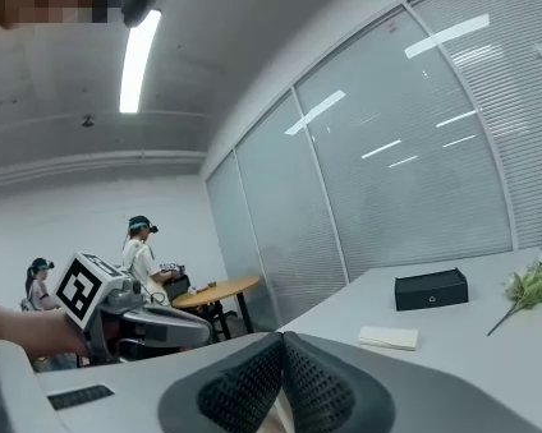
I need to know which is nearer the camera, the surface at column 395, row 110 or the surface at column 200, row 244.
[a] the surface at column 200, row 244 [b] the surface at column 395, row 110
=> [b]
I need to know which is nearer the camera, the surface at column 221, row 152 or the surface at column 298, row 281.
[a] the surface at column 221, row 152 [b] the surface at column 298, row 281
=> [b]
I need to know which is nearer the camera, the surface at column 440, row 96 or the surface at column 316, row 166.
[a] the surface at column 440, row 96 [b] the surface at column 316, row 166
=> [a]
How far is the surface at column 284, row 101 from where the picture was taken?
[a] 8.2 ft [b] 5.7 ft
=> [b]
